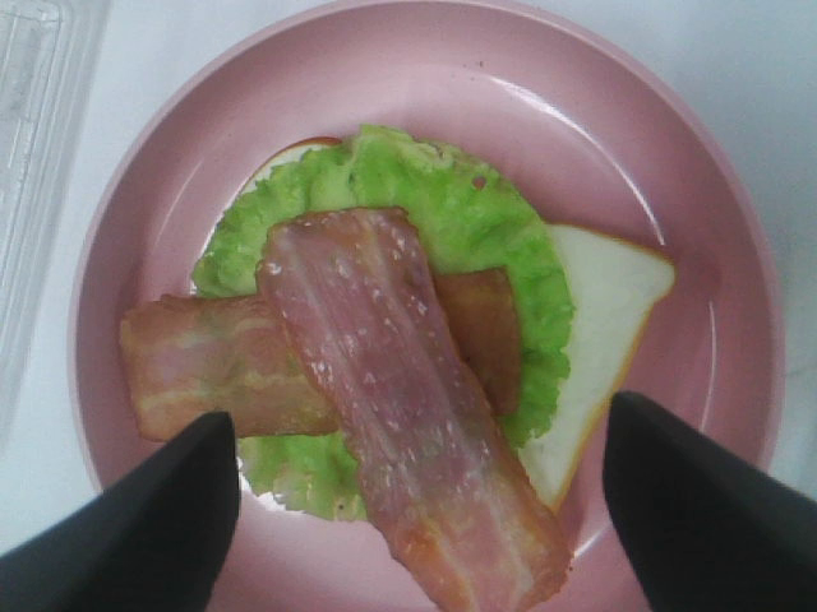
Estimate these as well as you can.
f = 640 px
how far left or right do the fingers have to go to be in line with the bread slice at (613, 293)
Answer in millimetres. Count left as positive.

-59

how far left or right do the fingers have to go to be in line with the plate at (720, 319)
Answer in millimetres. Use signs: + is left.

-89

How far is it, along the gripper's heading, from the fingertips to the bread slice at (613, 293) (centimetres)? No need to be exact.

6

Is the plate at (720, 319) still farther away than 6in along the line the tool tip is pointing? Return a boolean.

False

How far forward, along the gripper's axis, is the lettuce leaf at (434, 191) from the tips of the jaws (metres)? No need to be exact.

0.08

